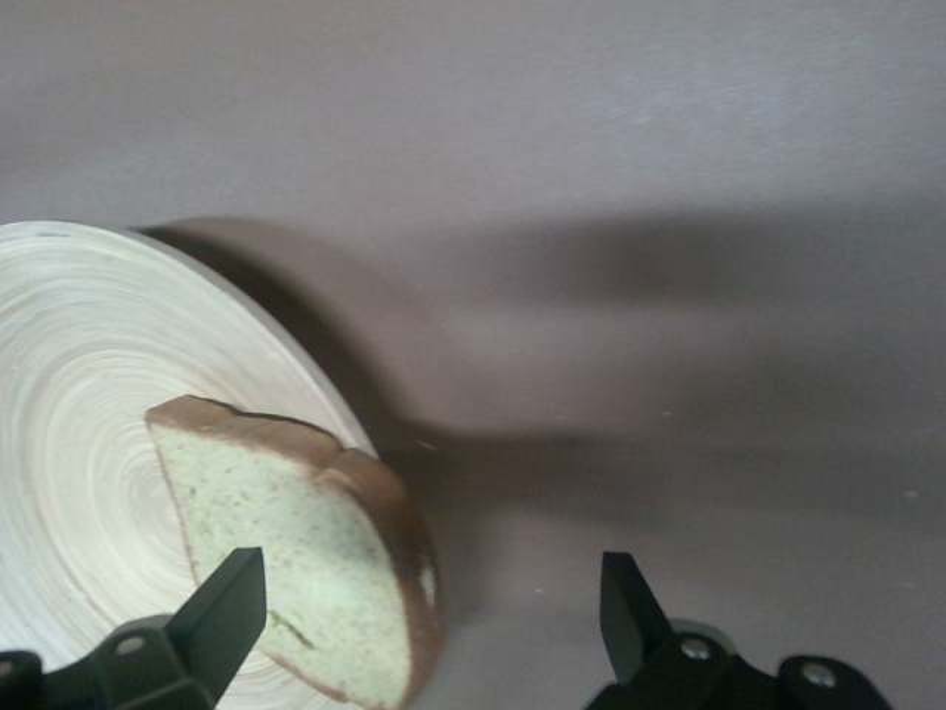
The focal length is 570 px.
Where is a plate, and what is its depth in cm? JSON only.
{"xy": [116, 326], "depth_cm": 24.3}
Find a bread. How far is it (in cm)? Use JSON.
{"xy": [268, 481], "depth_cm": 21.4}
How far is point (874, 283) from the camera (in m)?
0.173
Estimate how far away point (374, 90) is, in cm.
20.7
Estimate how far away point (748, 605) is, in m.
0.213
